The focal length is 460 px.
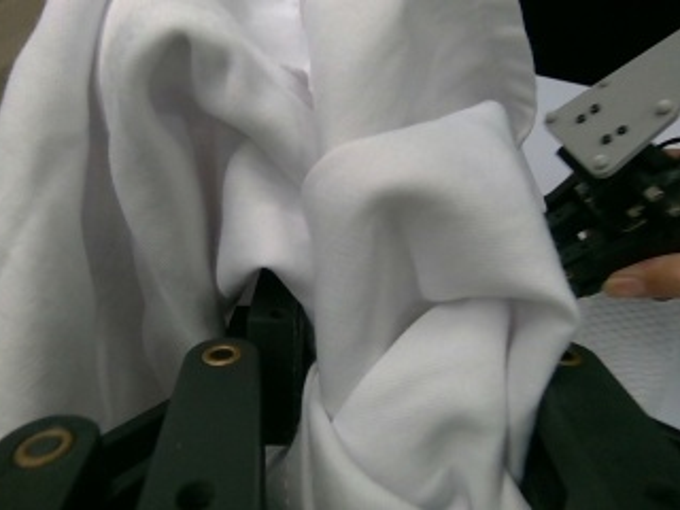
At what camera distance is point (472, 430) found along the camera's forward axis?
6.6 cm

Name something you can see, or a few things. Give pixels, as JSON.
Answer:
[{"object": "cloth", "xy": [398, 213]}]

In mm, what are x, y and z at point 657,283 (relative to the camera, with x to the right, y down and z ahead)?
(166, 15, 248)

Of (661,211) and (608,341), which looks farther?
(608,341)

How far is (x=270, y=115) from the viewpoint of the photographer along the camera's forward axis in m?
0.081

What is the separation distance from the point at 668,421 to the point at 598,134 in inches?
7.55

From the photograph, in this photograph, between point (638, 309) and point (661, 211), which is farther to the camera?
point (638, 309)

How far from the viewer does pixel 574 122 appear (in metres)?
0.245

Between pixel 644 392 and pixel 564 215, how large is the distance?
13.6 cm

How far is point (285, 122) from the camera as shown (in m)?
0.081

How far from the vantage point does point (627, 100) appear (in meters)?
0.230

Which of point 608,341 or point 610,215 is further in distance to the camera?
point 608,341

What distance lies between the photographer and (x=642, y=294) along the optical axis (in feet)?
0.842

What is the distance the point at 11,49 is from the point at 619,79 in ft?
4.581

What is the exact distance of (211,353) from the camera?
7.5 cm

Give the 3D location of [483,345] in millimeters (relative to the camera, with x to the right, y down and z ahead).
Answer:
(20, 13, 67)

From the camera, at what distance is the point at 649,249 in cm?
25.0

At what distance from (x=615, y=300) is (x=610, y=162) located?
6.09 inches
